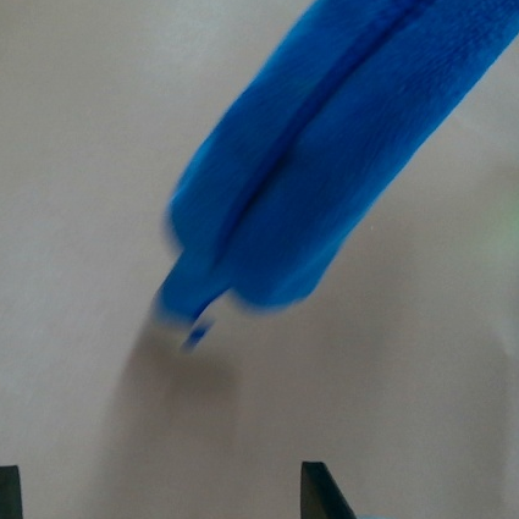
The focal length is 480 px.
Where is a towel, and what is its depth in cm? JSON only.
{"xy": [348, 154], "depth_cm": 19.5}
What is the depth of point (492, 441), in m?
0.496
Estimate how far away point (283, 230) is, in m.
0.221
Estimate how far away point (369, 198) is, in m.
0.207
